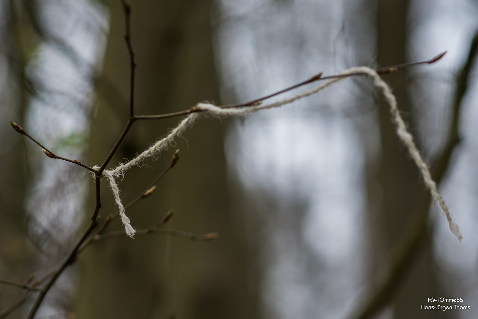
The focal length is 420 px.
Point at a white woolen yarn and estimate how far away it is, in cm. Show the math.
Pixel: (277, 104)
Endpoints: (96, 167), (409, 132)
Size in the image = sqrt((409 - 96)**2 + (167 - 132)**2) = 315 px
True size ~ 15.3 cm
Distance = focal length * true size / size in the image = 420 * 15.3 / 315 = 20.4 cm
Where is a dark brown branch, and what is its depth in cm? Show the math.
Pixel: (294, 87)
Endpoints: (134, 118), (442, 56)
Size in the image = sqrt((442 - 134)**2 + (118 - 56)**2) = 314 px
True size ~ 15.1 cm
Distance = focal length * true size / size in the image = 420 * 15.1 / 314 = 20.2 cm
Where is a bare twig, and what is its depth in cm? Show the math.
Pixel: (47, 150)
Endpoints: (10, 123), (95, 172)
Size in the image = sqrt((95 - 10)**2 + (172 - 123)**2) = 98 px
True size ~ 5.0 cm
Distance = focal length * true size / size in the image = 420 * 5.0 / 98 = 21.4 cm
